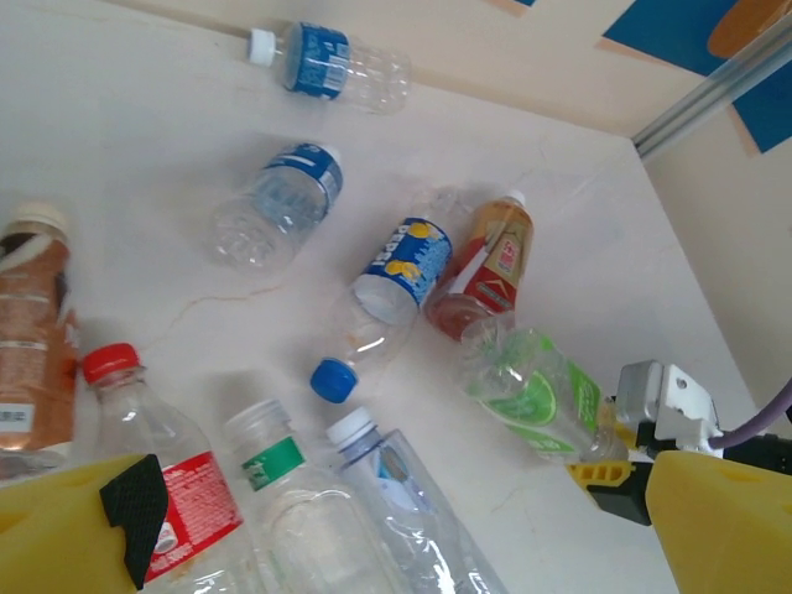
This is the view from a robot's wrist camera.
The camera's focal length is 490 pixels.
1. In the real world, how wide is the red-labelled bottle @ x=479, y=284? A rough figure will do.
58mm
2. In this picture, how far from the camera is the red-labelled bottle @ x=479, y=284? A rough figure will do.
409mm
